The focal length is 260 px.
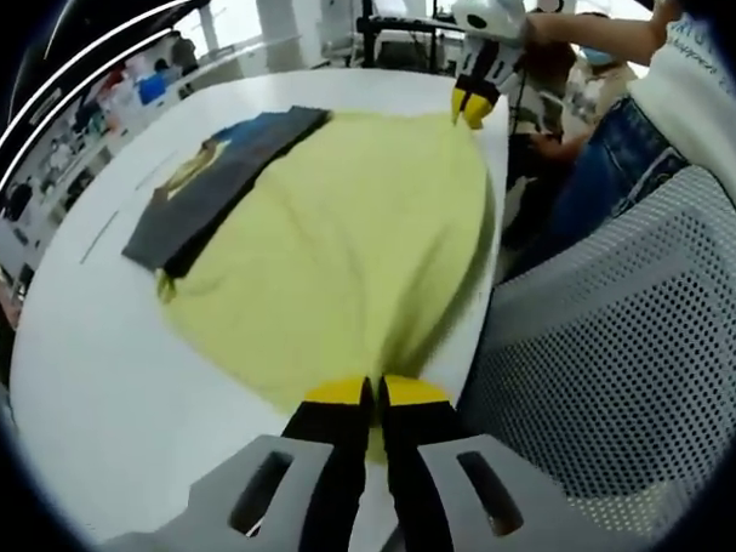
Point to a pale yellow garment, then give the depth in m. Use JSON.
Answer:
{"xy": [351, 237], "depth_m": 0.194}

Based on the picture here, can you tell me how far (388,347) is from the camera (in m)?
0.130

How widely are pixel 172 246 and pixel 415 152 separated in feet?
0.899

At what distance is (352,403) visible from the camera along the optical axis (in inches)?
3.52

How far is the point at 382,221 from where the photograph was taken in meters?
0.204

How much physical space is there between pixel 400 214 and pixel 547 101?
1457mm

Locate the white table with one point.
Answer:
(84, 346)

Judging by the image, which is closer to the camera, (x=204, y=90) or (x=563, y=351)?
(x=563, y=351)

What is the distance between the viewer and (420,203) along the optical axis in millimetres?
197

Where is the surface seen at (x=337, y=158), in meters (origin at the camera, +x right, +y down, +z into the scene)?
(-0.034, -0.130, 0.264)

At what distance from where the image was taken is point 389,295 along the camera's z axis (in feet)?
0.482

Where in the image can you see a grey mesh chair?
[605, 346]

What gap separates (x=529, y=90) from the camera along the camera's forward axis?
0.976 m

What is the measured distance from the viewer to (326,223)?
0.670ft

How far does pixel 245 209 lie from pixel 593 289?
0.283 metres

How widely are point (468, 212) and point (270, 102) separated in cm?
47.5

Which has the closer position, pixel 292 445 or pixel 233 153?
pixel 292 445

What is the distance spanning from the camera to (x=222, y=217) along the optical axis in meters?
0.225

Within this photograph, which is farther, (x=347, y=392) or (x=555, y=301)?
(x=555, y=301)

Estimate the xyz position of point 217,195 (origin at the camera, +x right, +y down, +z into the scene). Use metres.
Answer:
(-0.166, -0.086, 0.239)
